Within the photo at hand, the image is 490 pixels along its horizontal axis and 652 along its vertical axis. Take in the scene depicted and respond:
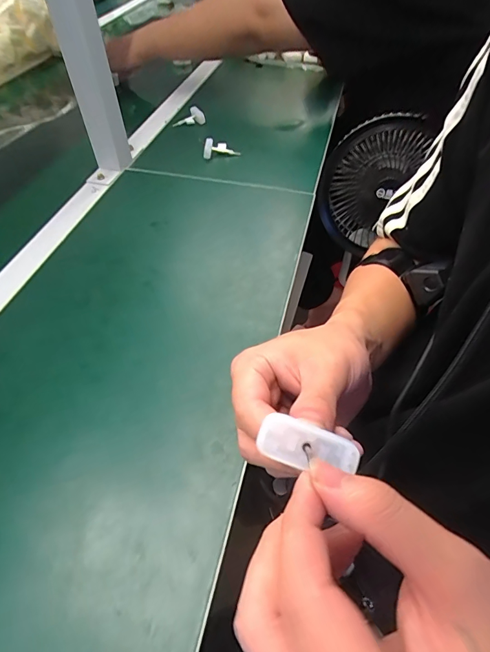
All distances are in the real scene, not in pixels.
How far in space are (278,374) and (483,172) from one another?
190 mm

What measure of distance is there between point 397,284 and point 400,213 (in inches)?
3.00

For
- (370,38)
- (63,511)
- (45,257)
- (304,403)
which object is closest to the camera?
(304,403)

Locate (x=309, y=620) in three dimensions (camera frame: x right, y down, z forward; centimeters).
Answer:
(1.9, 8.5, 11.1)

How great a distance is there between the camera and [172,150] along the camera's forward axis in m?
0.63

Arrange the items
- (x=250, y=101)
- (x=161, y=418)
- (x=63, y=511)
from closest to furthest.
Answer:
(x=63, y=511) → (x=161, y=418) → (x=250, y=101)

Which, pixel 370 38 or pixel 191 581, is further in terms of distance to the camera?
pixel 370 38

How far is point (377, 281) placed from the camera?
13.87 inches

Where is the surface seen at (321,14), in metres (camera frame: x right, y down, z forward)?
(0.131, -0.532, 0.657)

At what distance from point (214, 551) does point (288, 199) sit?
449 millimetres

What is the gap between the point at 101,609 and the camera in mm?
256

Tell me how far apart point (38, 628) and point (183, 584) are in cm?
9.4

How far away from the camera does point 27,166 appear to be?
946 mm

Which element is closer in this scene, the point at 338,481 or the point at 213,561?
the point at 338,481

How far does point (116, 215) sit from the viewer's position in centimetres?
51.7

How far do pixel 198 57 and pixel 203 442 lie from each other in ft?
2.83

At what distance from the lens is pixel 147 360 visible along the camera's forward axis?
384 millimetres

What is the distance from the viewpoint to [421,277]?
33.4 cm

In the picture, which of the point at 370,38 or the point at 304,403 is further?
the point at 370,38

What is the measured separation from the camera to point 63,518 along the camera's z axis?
0.29 meters

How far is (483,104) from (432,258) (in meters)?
0.13

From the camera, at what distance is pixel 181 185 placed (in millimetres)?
573

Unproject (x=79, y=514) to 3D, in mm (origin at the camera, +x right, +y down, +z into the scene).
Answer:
(-126, 144, 293)
